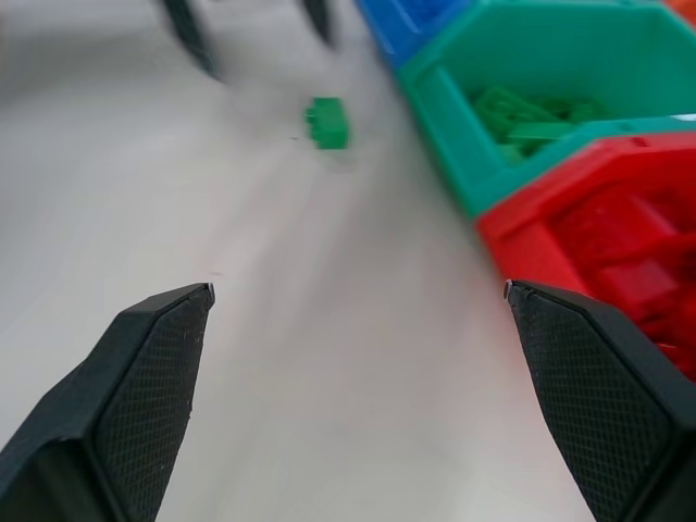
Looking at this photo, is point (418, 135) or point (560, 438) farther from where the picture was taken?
Point (418, 135).

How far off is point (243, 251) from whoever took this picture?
8.5 in.

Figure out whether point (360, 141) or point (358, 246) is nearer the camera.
Point (358, 246).

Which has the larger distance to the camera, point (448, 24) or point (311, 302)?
Point (448, 24).

